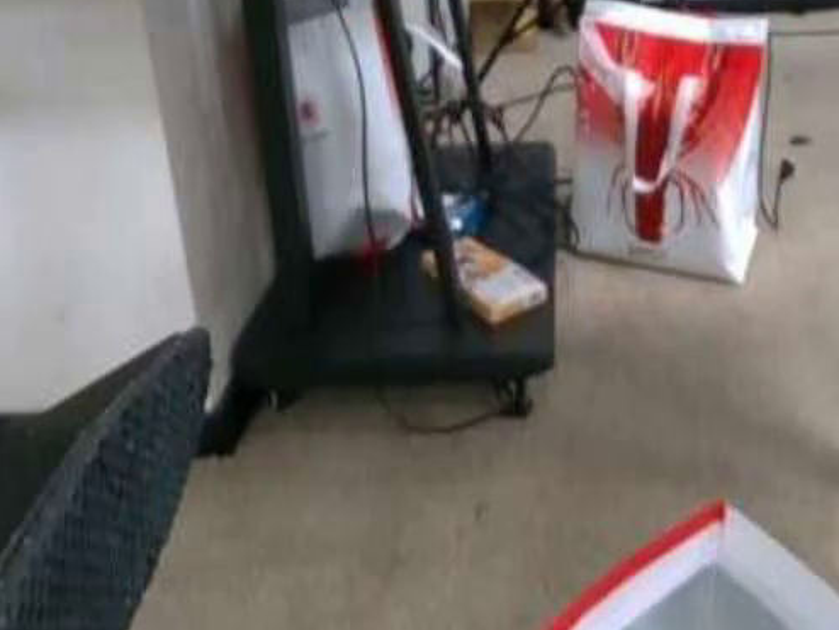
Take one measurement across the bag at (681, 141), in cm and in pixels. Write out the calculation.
True size ≈ 27.6 cm
Opposite edges: (575, 135), (760, 146)
Size in pixels = √((760 − 575)² + (146 − 135)²) = 185 px
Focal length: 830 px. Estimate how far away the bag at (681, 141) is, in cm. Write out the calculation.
Distance = focal length × true size ÷ size in pixels = 830 × 27.6 ÷ 185 = 123.8 cm
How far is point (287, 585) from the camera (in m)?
0.83
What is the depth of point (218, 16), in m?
0.99
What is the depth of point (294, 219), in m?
1.02
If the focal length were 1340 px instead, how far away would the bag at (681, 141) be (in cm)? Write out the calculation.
Distance = focal length × true size ÷ size in pixels = 1340 × 27.6 ÷ 185 = 199.9 cm
